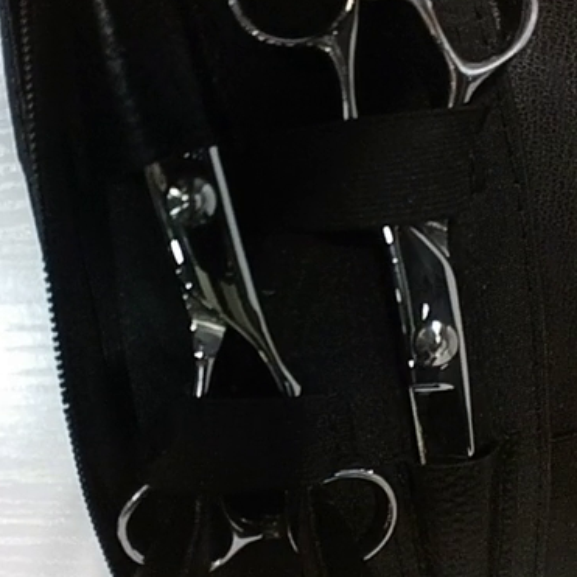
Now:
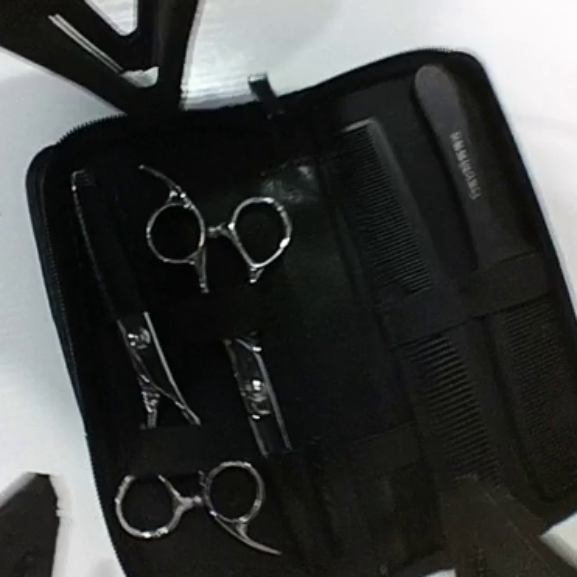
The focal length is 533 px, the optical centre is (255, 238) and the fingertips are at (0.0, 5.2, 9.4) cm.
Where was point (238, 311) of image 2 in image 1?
[416, 165]
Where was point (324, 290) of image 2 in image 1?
[571, 141]
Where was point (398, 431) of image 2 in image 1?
out of view
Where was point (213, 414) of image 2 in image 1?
[330, 373]
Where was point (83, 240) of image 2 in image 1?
out of view
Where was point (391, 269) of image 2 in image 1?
out of view
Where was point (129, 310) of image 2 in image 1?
[178, 142]
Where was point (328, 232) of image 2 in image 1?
out of view
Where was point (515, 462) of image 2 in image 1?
out of view
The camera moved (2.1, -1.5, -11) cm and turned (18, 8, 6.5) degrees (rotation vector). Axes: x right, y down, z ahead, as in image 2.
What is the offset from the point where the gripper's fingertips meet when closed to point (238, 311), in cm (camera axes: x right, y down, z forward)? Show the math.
Match in image 1: (416, 165)
Lens distortion: small
With the camera's turn undone = (416, 165) rotated by (-18, -8, -6.5) degrees = (338, 320)
Shift in x = 338 − 238 = 100 px
Pixels from centre = 338 − 255 = 83 px
Depth = (focal length × move right − pixels from centre × move ahead) / shift = (533 × 2.1 − 83 × (-11)) / 100 = (1119.3 − (-913)) / 100 = 2032.3 / 100 = 20.3 cm
Right of the camera = (x − centre x) × depth / focal length = (238 − 255) × 20.3 / 533 = -0.6 cm
Down from the camera = (y − centre y) × depth / focal length = (311 − 238) × 20.3 / 533 = 2.8 cm
Offset = (right, down, depth) − fingertips = (-0.6, 2.8, 20.3) − (0.0, 5.2, 9.4) = (-0.6, -2.4, 10.9) cm
Is that point where the fingertips would close? no
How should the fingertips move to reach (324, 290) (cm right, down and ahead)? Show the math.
Match in image 1: (571, 141)
Lens distortion: too large to triangulate
Depth by eye ≈ 20.8 cm
Right of the camera = (x − centre x) × depth / focal length = (324 − 255) × 20.8 / 533 = 2.7 cm
Down from the camera = (y − centre y) × depth / focal length = (290 − 238) × 20.8 / 533 = 2.0 cm
Offset = (right, down, depth) − fingertips = (2.7, 2.0, 20.8) − (0.0, 5.2, 9.4) = (2.7, -3.2, 11.4) cm
Is that point where the fingertips would close? no
